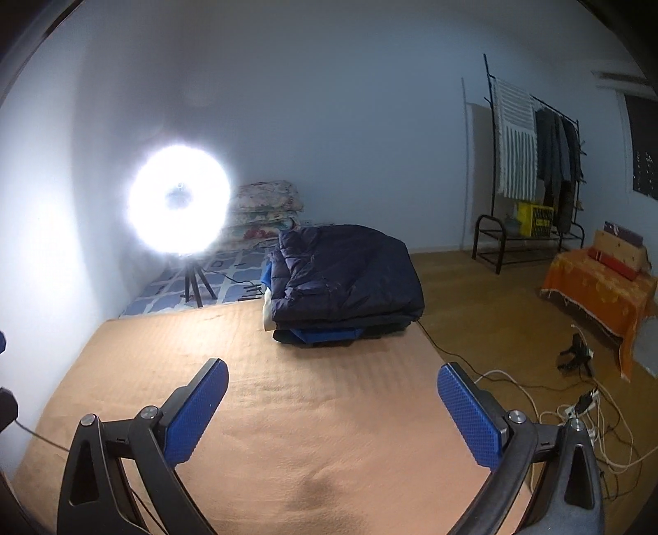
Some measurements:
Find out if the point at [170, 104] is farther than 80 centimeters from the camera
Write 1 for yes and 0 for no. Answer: 1
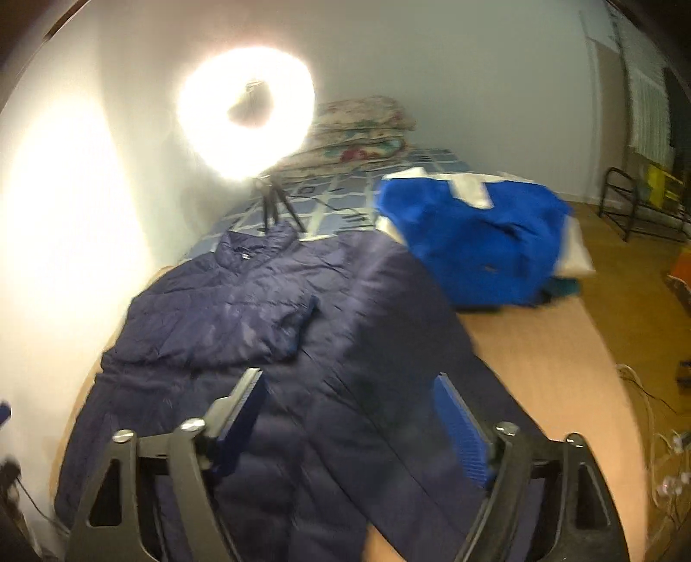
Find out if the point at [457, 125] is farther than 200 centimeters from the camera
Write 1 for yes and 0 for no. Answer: 0
